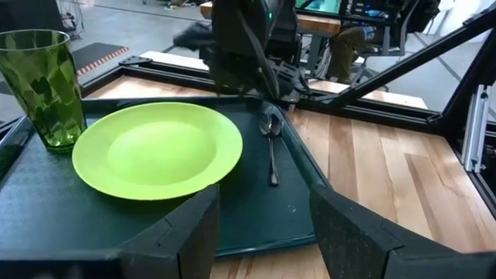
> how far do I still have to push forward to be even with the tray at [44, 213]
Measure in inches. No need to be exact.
7 in
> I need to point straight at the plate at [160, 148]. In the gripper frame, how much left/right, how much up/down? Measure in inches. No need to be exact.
left by 6 in, down by 3 in
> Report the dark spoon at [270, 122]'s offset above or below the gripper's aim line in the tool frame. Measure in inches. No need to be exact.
down by 3 in
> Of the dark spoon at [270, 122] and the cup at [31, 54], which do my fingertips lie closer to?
the cup
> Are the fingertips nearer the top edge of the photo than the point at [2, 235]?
yes
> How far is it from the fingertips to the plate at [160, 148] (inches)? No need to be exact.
13 in
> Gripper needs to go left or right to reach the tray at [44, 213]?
left
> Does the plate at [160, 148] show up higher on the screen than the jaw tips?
yes
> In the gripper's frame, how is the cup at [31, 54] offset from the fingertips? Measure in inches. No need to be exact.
left by 10 in, up by 2 in, forward by 9 in
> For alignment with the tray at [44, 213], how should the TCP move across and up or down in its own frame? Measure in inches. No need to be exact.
left by 10 in, down by 5 in
